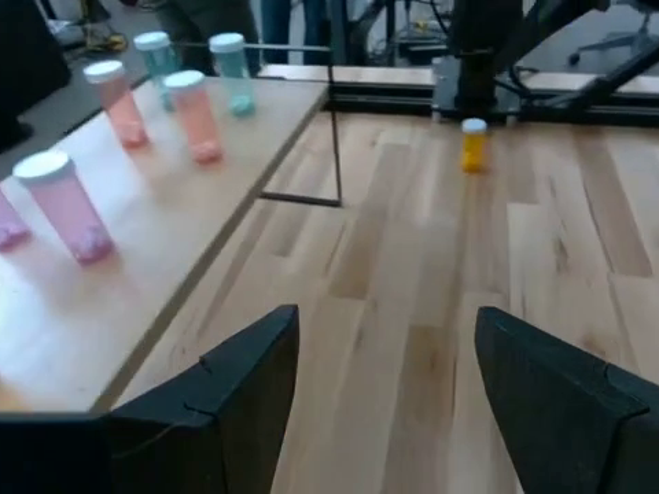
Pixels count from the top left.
How far to go forward till I'm level with the salmon-pink medicine bottle at column 103, row 73? -> Around 25.1 cm.
how far is the salmon-pink medicine bottle at column 103, row 73 off the gripper line vertically in the hand cam -> Up 6.7 cm.
Where does the salmon-pink medicine bottle at column 103, row 73 sit, left or right, with respect to the gripper? -> Left.
